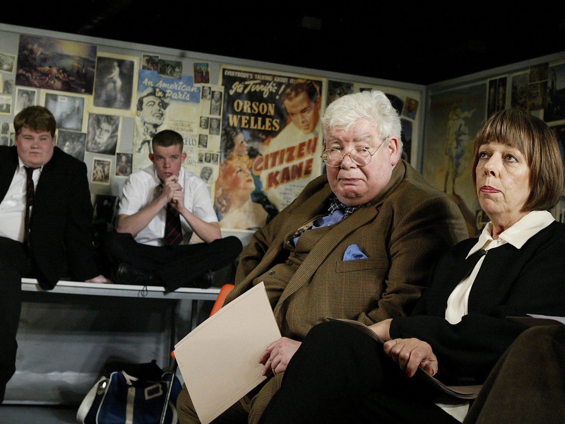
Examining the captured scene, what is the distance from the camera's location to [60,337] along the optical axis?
155 inches

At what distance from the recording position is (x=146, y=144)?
159 inches

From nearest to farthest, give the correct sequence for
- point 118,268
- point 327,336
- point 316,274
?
1. point 327,336
2. point 316,274
3. point 118,268

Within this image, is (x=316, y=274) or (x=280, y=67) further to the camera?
(x=280, y=67)

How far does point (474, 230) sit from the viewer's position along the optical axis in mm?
4009

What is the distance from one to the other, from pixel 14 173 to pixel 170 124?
102 cm

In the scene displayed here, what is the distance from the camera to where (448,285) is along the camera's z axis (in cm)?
168

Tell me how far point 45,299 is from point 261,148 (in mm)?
1705

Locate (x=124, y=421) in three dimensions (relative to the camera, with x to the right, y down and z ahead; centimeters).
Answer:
(-84, 111, 327)

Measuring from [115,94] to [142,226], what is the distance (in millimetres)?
912

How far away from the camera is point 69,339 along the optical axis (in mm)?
3934

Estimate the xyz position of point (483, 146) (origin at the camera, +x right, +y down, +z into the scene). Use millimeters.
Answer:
(557, -181, 1715)

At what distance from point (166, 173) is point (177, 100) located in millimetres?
557

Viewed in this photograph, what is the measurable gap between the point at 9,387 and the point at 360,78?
308 centimetres

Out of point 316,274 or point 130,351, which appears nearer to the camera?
point 316,274

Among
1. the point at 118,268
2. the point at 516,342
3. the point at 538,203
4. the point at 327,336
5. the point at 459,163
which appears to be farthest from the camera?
the point at 459,163

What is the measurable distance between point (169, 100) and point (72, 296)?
1.41 m

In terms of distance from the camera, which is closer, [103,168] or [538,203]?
[538,203]

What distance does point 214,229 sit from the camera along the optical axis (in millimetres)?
3852

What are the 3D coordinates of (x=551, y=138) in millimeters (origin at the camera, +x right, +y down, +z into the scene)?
(705, -191, 1621)

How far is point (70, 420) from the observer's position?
3.44 metres

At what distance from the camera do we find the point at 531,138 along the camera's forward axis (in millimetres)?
1617

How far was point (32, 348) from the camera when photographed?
152 inches
